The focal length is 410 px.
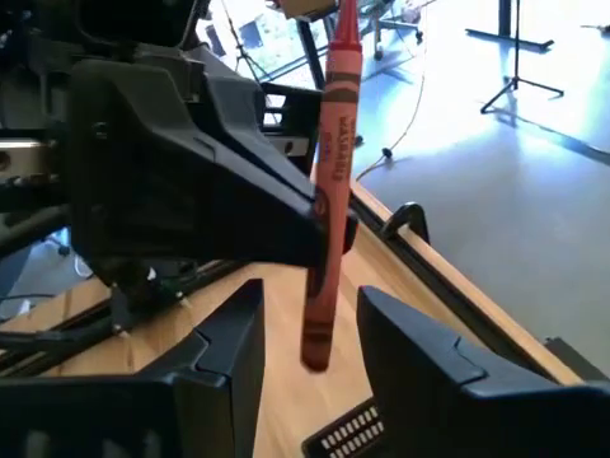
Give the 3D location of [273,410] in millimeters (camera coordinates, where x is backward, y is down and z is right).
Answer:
(-476, 210, -37)

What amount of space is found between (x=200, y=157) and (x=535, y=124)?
242.8 centimetres

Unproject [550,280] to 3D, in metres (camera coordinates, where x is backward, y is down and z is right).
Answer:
(-1.474, 0.180, 0.853)

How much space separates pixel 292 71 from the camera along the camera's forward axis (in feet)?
11.091

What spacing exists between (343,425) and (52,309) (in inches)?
24.26

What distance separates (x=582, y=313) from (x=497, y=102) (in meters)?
1.468

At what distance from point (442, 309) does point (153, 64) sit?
0.462 meters

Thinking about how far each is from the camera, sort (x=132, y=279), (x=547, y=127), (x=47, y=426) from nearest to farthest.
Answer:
1. (x=47, y=426)
2. (x=132, y=279)
3. (x=547, y=127)

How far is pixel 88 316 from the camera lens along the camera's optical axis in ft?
2.193

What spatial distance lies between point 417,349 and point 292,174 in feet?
0.209

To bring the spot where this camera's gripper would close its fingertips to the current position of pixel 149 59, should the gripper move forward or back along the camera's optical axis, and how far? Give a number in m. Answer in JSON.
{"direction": "forward", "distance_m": 0.023}

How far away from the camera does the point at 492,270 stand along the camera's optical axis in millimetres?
1579

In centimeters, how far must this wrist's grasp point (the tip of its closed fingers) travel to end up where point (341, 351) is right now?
42.1

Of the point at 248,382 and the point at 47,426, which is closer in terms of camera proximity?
the point at 47,426

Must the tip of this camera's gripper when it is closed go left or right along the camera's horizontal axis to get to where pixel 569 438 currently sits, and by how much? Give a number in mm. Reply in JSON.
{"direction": "right", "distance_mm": 21}

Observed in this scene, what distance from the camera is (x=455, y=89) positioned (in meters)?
2.664

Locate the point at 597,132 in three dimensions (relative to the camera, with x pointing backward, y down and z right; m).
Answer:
(-1.964, -0.443, 1.349)

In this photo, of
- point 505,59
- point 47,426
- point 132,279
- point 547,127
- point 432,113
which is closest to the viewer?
point 47,426

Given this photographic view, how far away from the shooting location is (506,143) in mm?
2116

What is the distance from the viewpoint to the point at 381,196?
2.099 m

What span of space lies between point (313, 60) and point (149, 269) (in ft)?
7.280

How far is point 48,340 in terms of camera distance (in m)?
0.608

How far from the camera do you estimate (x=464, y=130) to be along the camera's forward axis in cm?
230.2

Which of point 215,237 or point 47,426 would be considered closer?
point 47,426

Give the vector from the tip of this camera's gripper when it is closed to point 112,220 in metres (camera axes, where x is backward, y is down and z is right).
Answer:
(-0.010, -0.021, -0.062)

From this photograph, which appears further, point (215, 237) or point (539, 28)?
point (539, 28)

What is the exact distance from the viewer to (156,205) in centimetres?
11.8
